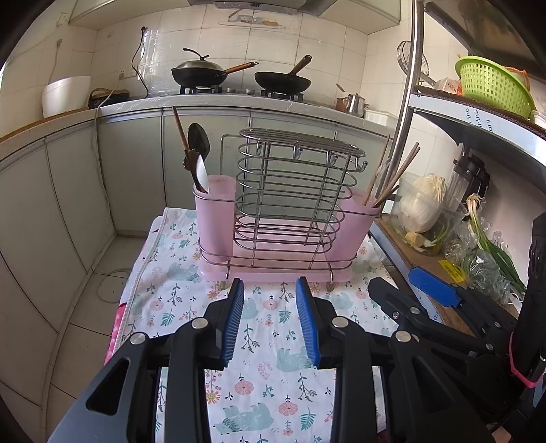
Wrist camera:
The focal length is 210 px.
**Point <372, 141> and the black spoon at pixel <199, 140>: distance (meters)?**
Close to 0.943 meters.

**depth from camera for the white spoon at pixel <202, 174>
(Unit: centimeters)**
Looks like 24.1 centimeters.

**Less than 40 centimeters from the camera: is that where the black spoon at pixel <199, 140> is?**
Yes

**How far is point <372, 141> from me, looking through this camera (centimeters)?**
Maybe 89.6 centimeters.

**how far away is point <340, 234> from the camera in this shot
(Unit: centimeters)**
Its depth is about 31.5 centimeters.

